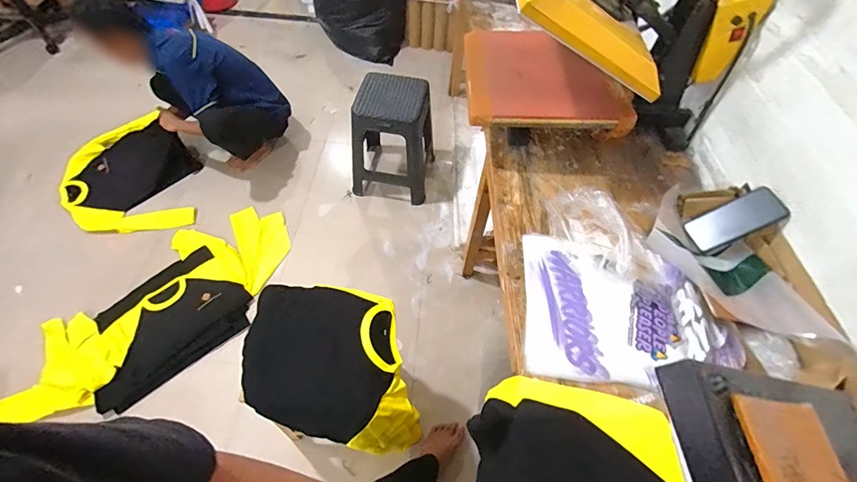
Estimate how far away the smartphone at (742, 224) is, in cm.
81.9
